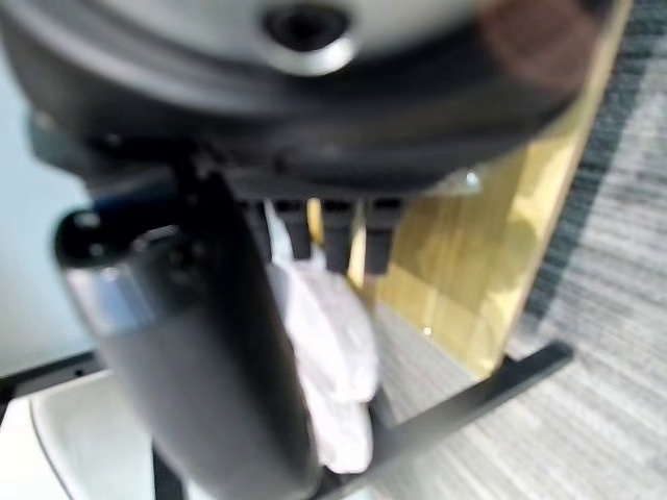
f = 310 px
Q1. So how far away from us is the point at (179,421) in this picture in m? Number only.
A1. 0.062

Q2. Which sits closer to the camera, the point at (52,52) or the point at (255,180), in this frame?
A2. point at (52,52)

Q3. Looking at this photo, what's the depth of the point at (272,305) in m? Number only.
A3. 0.068

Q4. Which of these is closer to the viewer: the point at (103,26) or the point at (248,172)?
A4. point at (103,26)

